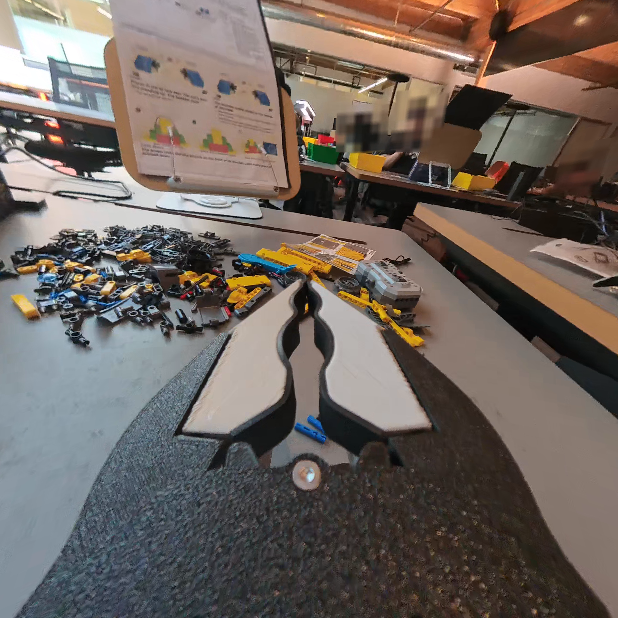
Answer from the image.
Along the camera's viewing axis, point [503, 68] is 493 centimetres out.
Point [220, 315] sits 28 centimetres from the camera.
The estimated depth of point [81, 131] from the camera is 162 centimetres.
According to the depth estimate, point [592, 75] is 464 centimetres from the camera.
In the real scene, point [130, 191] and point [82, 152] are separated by 193 centimetres, point to point.
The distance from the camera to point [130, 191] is 60 centimetres.
